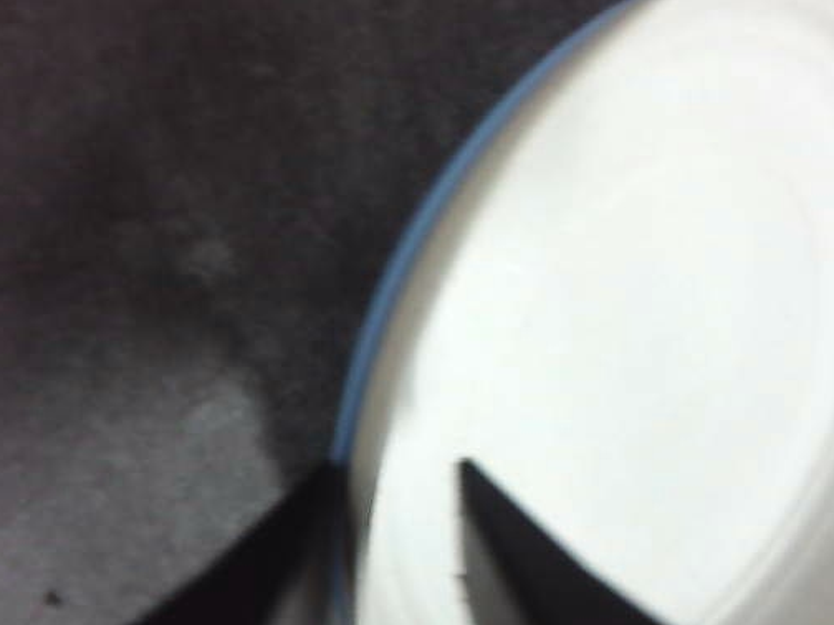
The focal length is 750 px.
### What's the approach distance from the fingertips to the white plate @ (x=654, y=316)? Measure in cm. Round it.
6 cm

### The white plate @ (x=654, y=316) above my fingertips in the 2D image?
yes

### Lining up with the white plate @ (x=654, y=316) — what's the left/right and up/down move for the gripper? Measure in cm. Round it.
6 cm to the right, then 1 cm up

